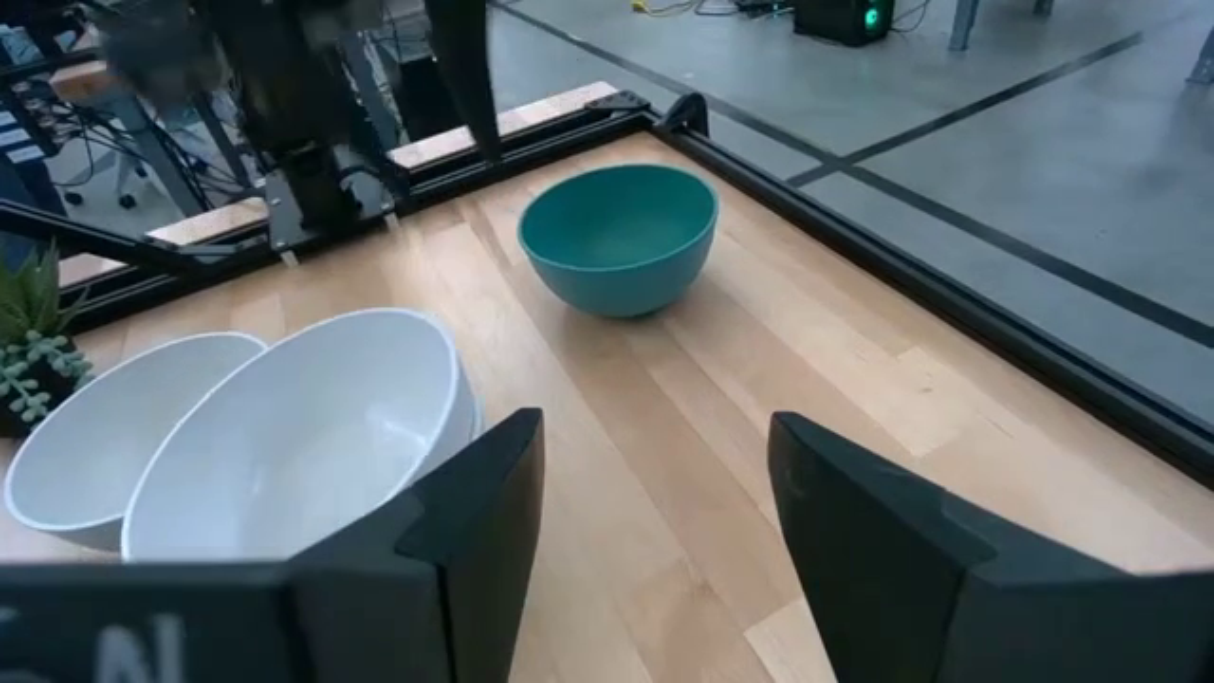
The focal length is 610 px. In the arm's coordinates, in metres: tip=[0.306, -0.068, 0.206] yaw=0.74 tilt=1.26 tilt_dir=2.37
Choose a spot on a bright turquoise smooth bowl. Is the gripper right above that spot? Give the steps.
Bright turquoise smooth bowl: at (617, 228)
Going straight down, the gripper lands: below the picture
Offset right in the picture ≈ -0.032 m
Offset up in the picture ≈ 0.400 m
Picture right, in the arm's axes = (cos(yaw), sin(yaw)) = (cos(0.74), sin(0.74)) = (0.738, 0.674)
Picture up, in the arm's axes = (-sin(yaw), cos(yaw)) = (-0.674, 0.738)
Move = offset right × picture right + offset up × picture up = -0.032 × (0.738, 0.674) + 0.400 × (-0.674, 0.738) = (-0.293, 0.274) m
Goal = tip + move = (0.306, -0.068) + (-0.293, 0.274) = (0.013, 0.206) m
Length of the move = √((-0.293)² + 0.274²) = 0.401 m
Lined up (within 0.02 m)? 0.401 ≥ 0.02, so no
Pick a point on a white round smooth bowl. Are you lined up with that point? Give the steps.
White round smooth bowl: at (86, 452)
Going straight down, the gripper lands: below the picture
Offset right in the picture ≈ -0.366 m
Offset up in the picture ≈ 0.176 m
Picture right, in the arm's axes = (cos(yaw), sin(yaw)) = (cos(0.74), sin(0.74)) = (0.738, 0.674)
Picture up, in the arm's axes = (-sin(yaw), cos(yaw)) = (-0.674, 0.738)
Move = offset right × picture right + offset up × picture up = -0.366 × (0.738, 0.674) + 0.176 × (-0.674, 0.738) = (-0.389, -0.117) m
Goal = tip + move = (0.306, -0.068) + (-0.389, -0.117) = (-0.083, -0.185) m
Length of the move = √((-0.389)² + (-0.117)²) = 0.406 m
Lined up (within 0.02 m)? 0.406 ≥ 0.02, so no
